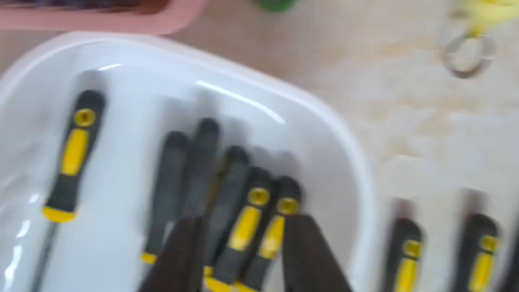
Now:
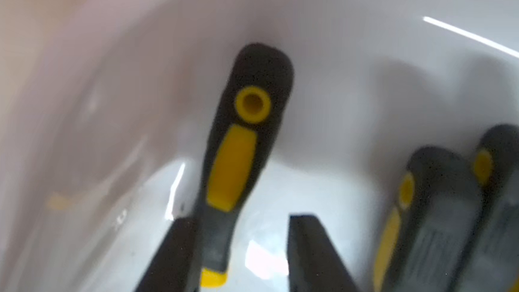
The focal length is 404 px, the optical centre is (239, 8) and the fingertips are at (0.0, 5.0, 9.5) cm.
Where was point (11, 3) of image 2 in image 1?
out of view
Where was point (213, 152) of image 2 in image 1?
[65, 145]
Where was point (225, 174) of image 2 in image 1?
[71, 155]
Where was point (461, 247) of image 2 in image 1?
[181, 174]
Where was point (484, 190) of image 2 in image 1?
[189, 146]
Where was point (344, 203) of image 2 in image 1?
[140, 166]
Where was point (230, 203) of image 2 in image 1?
[75, 171]
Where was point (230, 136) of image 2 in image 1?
[73, 135]
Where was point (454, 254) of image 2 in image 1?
[178, 177]
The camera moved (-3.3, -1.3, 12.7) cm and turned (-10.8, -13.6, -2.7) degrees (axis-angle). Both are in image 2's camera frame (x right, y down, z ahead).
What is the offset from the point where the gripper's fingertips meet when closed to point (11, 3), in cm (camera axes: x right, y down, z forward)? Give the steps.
Match in image 1: out of view, so can't triangulate
Depth ≈ 11.6 cm
Right of the camera = (x - centre x) · depth / focal length = (11 - 239) · 11.6 / 404 = -6.5 cm
Down from the camera = (y - centre y) · depth / focal length = (3 - 8) · 11.6 / 404 = -0.1 cm
Offset = (right, down, depth) - fingertips = (-6.5, -0.1, 11.6) - (0.0, 5.0, 9.5) = (-6.5, -5.1, 2.1) cm
Would closing now pinch that exact spot? no
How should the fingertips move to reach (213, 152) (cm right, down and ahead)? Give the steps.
Match in image 1: (65, 145)
Lens distortion: small, but non-square pixels can throw off triangulation
Depth ≈ 10.1 cm
Right of the camera ≈ -0.6 cm
Down from the camera ≈ 3.4 cm
Offset = (right, down, depth) - fingertips = (-0.6, 3.4, 10.1) - (0.0, 5.0, 9.5) = (-0.6, -1.6, 0.6) cm
Would closing now pinch that exact spot? maybe
